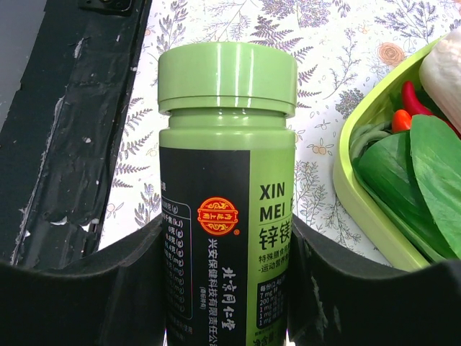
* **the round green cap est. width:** 1.8 centimeters
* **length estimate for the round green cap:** 4.4 centimeters
